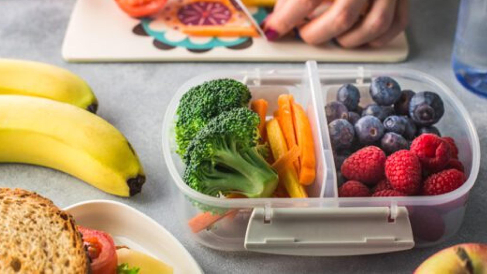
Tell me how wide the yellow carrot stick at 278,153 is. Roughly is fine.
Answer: 0.01 m
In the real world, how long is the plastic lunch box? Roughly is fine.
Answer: 0.17 m
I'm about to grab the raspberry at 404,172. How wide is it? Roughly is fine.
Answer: 0.02 m
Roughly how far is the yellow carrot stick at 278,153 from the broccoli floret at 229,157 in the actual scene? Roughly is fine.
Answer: 0.04 m
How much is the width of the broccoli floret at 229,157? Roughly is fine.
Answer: 0.05 m
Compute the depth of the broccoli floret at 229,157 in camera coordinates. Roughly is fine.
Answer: 0.60 m
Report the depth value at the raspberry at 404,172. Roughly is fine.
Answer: 0.60 m
